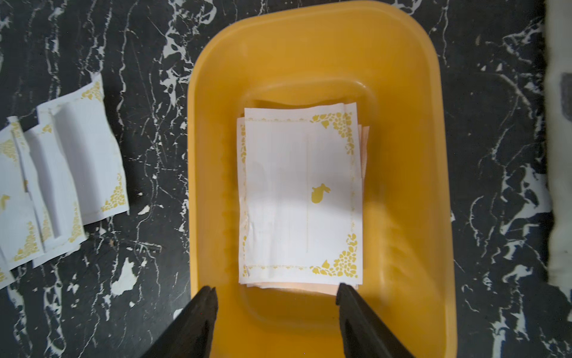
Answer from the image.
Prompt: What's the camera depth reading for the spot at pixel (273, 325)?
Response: It's roughly 0.171 meters from the lens.

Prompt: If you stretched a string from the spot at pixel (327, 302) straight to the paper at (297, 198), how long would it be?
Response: Best guess: 0.090 meters.

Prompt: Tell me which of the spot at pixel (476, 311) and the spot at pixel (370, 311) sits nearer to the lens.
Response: Going with the spot at pixel (370, 311).

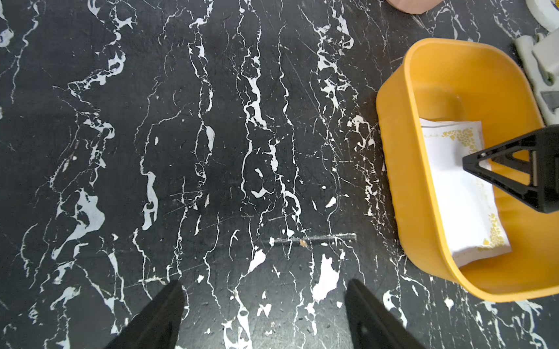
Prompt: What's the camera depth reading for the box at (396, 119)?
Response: It's roughly 0.233 meters from the lens.

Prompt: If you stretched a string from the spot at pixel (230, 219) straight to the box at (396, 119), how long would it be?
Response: Best guess: 0.194 meters.

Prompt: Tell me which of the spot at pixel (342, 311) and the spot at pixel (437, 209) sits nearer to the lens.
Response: Going with the spot at pixel (437, 209).

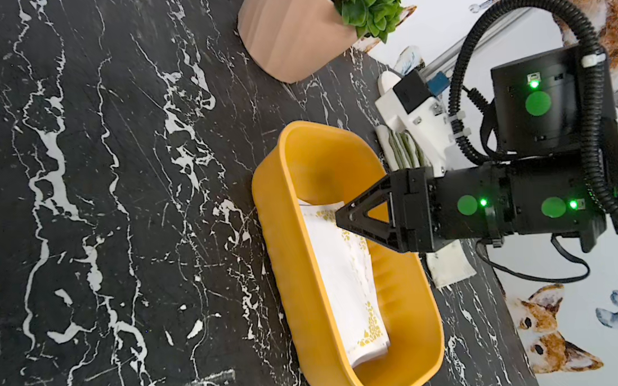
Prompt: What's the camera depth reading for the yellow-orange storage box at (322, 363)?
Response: It's roughly 0.289 meters from the lens.

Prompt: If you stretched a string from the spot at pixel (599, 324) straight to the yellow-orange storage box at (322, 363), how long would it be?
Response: Best guess: 0.587 meters.

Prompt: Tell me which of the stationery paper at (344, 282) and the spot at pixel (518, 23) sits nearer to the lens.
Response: Going with the stationery paper at (344, 282).

